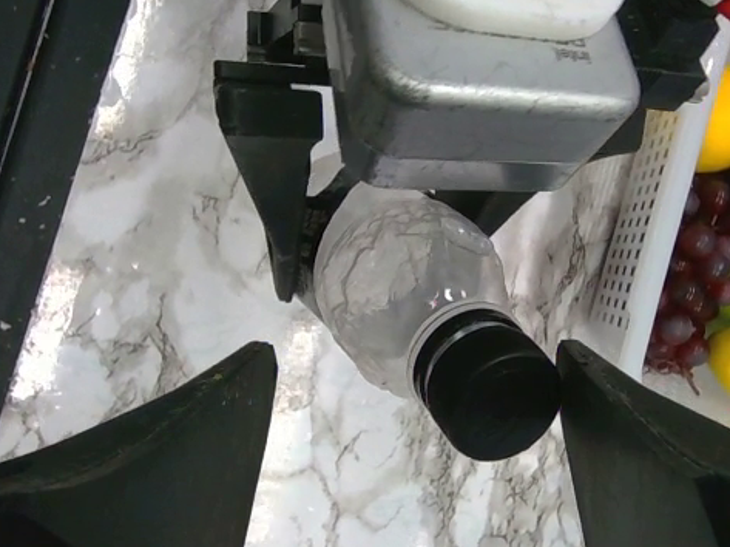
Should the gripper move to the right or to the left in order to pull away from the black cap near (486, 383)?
Left
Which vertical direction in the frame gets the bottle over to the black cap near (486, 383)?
Down
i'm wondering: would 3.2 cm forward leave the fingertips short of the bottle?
No
